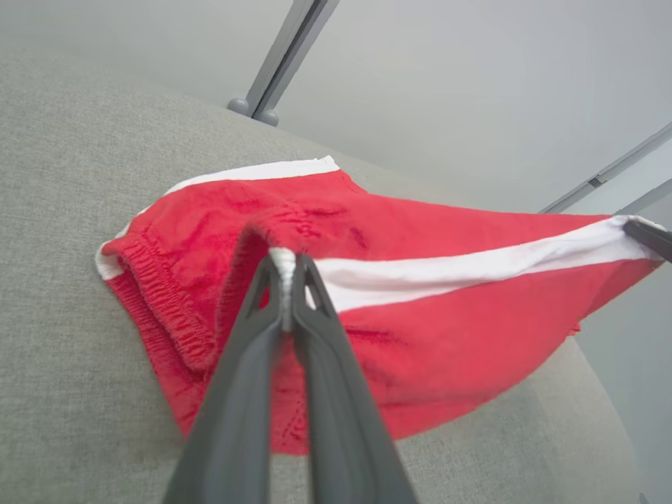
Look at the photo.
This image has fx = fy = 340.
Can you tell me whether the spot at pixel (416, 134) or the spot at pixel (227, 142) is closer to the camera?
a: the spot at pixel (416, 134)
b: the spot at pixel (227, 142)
b

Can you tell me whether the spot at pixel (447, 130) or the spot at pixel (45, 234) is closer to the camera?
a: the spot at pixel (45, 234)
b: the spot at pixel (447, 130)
a

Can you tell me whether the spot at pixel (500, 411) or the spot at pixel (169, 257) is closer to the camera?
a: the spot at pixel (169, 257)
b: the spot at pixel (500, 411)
a

